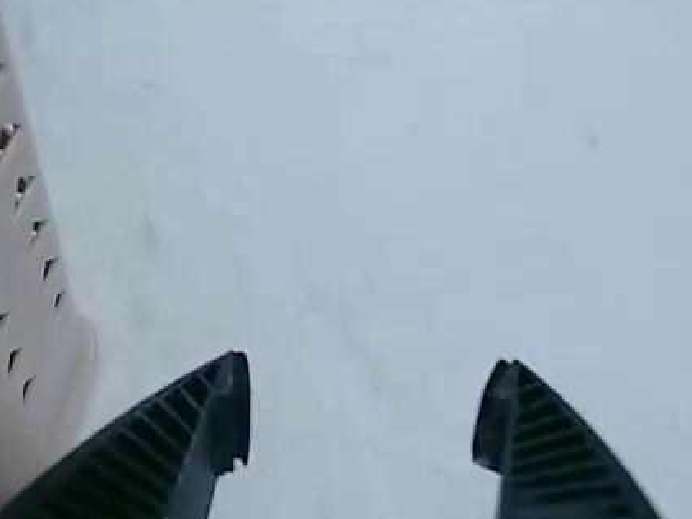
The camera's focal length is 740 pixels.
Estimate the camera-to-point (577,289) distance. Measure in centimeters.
27.7 centimetres
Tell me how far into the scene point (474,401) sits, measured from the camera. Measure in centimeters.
24.4 centimetres
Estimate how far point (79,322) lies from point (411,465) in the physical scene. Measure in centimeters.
10.9 centimetres
